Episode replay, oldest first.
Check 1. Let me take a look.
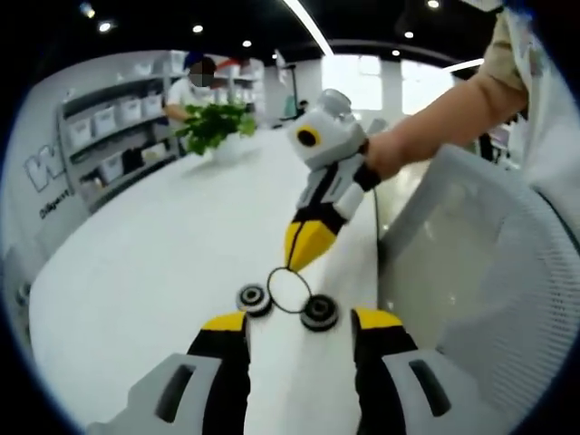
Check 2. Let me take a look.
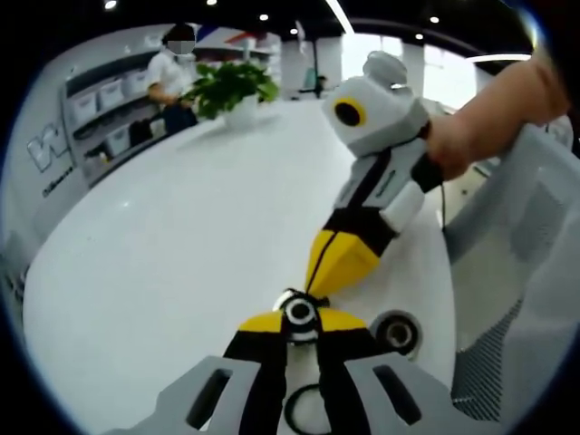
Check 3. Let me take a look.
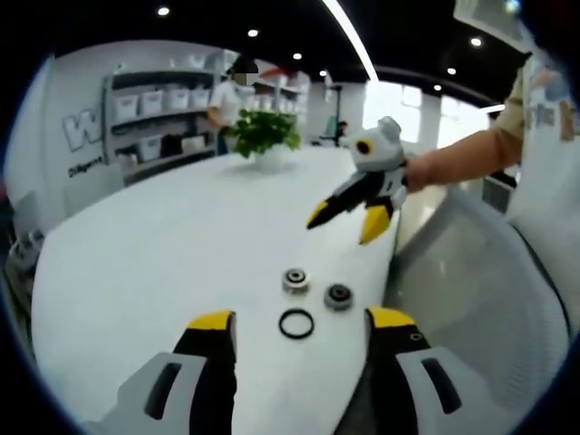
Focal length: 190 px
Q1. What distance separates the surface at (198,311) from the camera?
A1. 9.2 inches

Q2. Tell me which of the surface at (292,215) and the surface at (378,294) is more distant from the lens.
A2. the surface at (292,215)

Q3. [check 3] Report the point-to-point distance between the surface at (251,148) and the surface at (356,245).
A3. 27.0 inches

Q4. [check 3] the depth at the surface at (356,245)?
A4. 15.1 inches

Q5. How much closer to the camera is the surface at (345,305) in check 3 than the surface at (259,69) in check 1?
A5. 117.4 inches

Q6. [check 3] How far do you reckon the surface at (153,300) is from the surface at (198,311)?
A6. 3.6 inches

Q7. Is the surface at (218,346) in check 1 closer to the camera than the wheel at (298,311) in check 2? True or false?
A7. true

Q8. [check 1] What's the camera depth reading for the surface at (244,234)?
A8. 13.6 inches

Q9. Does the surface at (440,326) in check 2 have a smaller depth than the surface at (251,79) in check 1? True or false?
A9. true

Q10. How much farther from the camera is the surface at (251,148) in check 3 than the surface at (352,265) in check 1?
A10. 22.5 inches

